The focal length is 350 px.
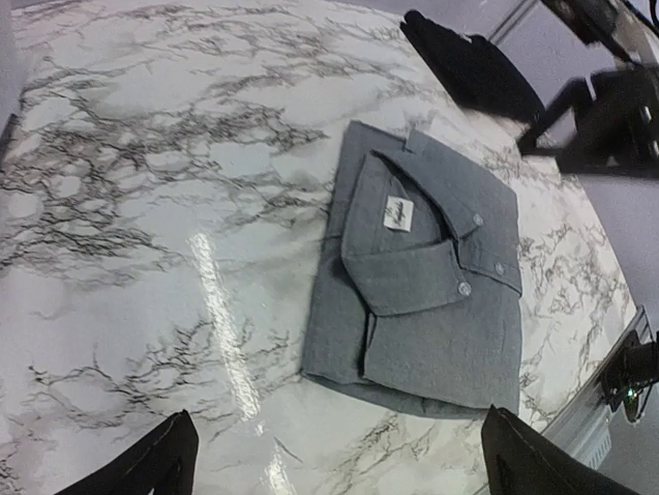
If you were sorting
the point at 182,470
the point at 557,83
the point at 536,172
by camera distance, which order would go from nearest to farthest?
1. the point at 182,470
2. the point at 536,172
3. the point at 557,83

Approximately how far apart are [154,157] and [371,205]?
19.3 centimetres

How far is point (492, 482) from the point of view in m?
0.079

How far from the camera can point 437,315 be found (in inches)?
10.68

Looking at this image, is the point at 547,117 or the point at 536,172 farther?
the point at 536,172

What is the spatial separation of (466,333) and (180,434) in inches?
9.83

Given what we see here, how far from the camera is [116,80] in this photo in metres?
0.286

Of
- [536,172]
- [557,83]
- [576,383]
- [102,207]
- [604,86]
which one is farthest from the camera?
[557,83]

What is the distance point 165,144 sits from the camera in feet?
0.917

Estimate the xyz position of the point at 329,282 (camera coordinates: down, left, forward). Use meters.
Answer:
(0.026, 0.000, 0.259)

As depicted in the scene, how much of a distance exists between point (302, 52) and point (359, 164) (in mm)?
189

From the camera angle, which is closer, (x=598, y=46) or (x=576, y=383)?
(x=576, y=383)

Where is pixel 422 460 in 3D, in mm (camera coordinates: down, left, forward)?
(177, -77, 248)

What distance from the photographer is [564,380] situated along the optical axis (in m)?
0.344

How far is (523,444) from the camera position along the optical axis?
0.217ft

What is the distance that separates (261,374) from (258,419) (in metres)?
0.033

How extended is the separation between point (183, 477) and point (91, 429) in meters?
0.159

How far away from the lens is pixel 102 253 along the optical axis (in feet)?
0.738

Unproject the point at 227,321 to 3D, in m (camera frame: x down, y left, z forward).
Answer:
(0.053, 0.074, 0.242)

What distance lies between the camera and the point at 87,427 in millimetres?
174

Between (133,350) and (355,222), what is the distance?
19.3 centimetres

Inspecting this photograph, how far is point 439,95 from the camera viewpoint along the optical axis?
47.8 centimetres
